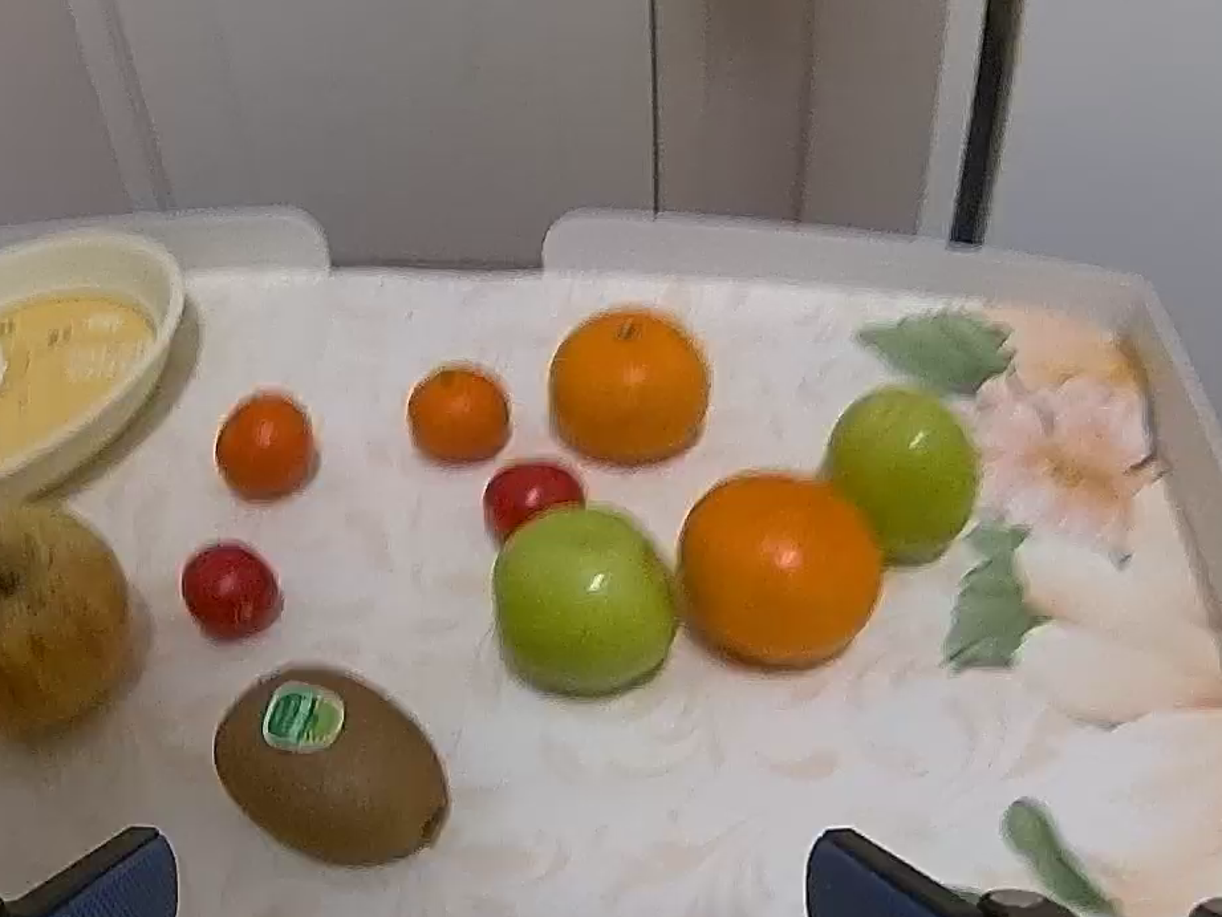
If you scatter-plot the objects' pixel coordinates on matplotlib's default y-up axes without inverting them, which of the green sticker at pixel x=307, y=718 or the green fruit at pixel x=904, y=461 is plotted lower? The green fruit.
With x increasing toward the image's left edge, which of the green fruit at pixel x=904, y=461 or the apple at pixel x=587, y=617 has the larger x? The apple.
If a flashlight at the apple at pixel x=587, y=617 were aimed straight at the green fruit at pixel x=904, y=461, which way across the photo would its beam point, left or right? Right.
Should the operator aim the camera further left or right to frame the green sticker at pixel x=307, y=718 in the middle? Left.
